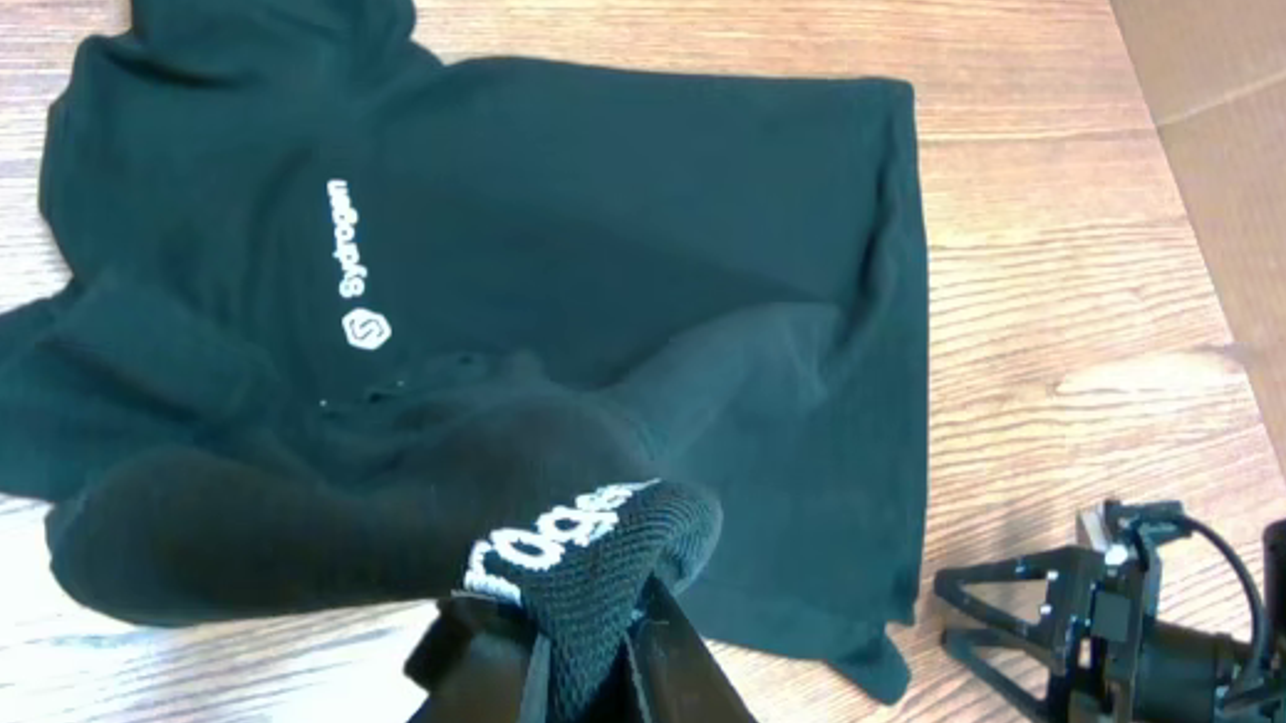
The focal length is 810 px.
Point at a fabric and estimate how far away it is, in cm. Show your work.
Location: (481, 285)
Edges: (58, 247), (925, 435)
Apparent span = sqrt((925 - 58)**2 + (435 - 247)**2) = 887 px
Actual span ~ 51.7 cm
Depth = focal length * actual span / apparent span = 810 * 51.7 / 887 = 47.2 cm
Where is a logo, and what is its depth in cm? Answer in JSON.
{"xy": [367, 325], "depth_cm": 41.8}
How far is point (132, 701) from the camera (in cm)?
33.9
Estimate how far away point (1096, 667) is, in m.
0.425
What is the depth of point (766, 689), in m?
0.458
